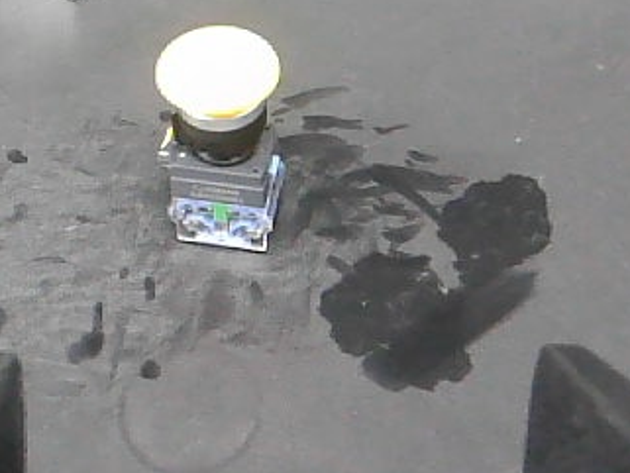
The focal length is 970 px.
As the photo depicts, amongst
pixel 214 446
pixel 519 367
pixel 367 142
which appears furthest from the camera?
pixel 367 142

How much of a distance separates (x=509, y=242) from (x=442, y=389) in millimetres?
68

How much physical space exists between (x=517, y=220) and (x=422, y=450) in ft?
0.333

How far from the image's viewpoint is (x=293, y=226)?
359mm

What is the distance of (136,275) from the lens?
0.343 m

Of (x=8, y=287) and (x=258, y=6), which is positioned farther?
(x=258, y=6)

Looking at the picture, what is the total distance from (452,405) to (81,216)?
151 millimetres

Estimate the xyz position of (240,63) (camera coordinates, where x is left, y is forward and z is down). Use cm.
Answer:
(2.4, 30.4, -5.5)

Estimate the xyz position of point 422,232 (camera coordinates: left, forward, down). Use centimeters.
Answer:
(-4.0, 35.9, -0.2)

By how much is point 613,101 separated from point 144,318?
0.214 metres

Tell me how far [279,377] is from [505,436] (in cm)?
7.3

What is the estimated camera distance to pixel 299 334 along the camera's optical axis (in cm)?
33.0

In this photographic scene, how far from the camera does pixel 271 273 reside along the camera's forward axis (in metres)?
0.345

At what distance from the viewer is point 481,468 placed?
302 mm

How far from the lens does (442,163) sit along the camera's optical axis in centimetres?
38.1

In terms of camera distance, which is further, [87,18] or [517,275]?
[87,18]

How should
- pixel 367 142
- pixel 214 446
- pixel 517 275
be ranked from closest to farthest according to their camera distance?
pixel 214 446, pixel 517 275, pixel 367 142

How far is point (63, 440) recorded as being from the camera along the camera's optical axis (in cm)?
30.3

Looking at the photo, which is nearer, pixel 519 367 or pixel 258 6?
pixel 519 367

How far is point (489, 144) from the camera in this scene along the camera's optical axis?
38.8 cm

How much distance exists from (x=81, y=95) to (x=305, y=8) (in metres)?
0.112

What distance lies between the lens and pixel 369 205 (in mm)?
367

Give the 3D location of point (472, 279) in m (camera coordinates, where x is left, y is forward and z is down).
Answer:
(-0.055, 0.346, 0.015)
